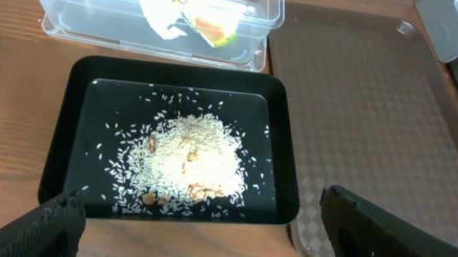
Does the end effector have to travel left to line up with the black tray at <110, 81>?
yes
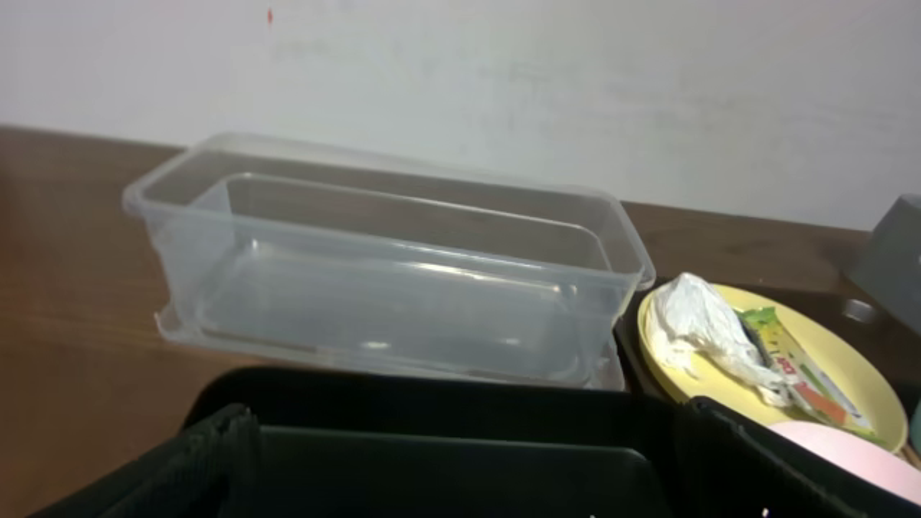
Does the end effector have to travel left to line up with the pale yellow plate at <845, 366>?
no
